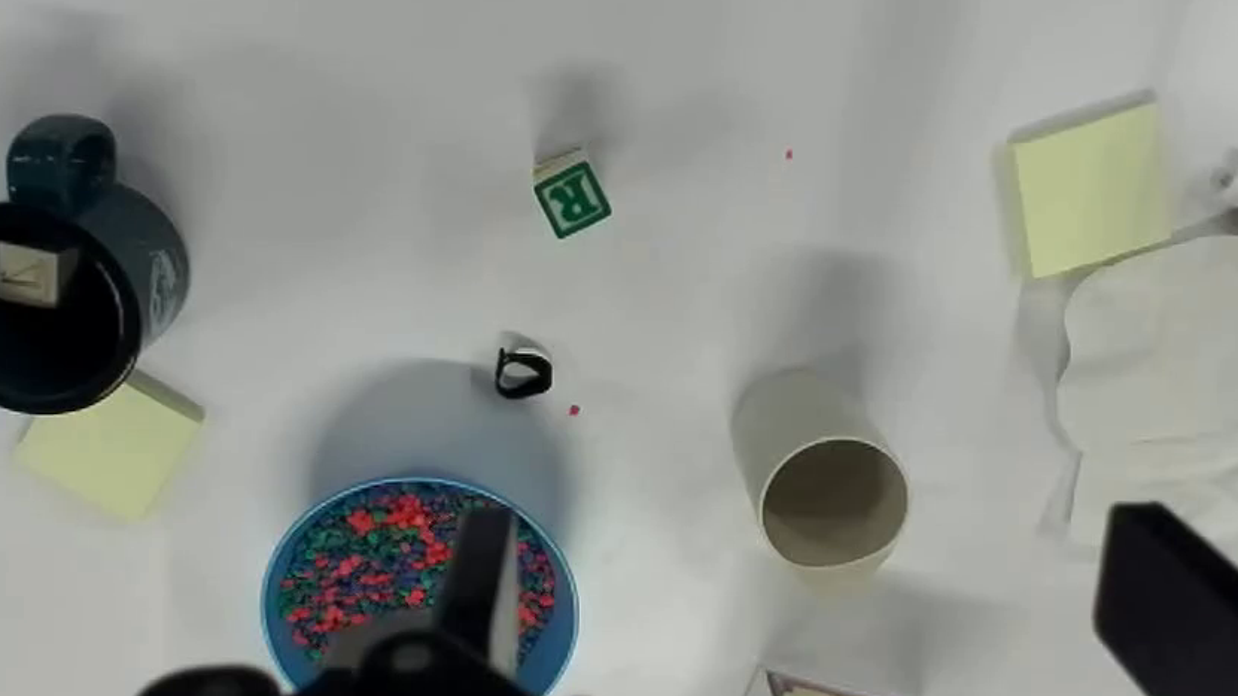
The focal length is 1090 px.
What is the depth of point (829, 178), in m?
0.59
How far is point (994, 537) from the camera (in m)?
0.69
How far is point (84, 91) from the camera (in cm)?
56.5
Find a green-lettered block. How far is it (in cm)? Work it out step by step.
Pixel: (572, 201)
Endpoints: (554, 159), (584, 227)
Apparent span = √((584 − 554)² + (227 − 159)²) = 74 px
Actual span ≈ 3.7 cm
Depth = focal length × actual span ÷ apparent span = 1090 × 3.7 ÷ 74 = 54.5 cm
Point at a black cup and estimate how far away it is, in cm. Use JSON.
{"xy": [36, 358], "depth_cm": 54.8}
